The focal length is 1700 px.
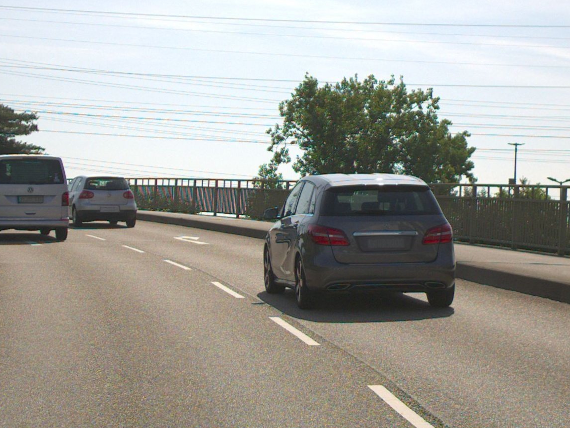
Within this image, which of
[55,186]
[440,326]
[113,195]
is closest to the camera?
[440,326]

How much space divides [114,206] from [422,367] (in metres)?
33.1

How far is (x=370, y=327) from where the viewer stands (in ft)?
57.6

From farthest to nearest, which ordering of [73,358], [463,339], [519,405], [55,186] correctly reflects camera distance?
1. [55,186]
2. [463,339]
3. [73,358]
4. [519,405]

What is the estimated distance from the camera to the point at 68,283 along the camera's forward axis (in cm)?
2400

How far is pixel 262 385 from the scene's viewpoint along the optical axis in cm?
1279

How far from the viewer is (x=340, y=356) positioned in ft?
48.5

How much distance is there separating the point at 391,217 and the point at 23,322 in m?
4.07

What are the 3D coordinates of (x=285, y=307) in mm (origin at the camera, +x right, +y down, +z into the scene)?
(9, 1098, 20004)

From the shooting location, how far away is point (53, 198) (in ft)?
122

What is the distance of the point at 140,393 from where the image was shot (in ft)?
40.6

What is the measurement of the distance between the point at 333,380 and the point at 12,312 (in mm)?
7397

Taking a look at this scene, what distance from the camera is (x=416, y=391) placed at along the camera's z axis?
1216cm

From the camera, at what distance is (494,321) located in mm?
18006

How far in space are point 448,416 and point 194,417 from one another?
64.5 inches

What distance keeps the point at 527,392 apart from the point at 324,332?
4935 millimetres

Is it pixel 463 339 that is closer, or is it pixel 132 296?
pixel 463 339

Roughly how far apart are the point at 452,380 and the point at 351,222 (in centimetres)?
531

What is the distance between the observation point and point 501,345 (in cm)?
1558

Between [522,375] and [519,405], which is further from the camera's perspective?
[522,375]

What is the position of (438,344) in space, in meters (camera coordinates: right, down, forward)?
(1.42, 1.19, 15.72)

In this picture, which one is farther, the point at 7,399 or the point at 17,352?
the point at 17,352

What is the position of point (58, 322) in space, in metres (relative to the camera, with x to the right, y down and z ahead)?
(-2.42, 1.15, 18.12)
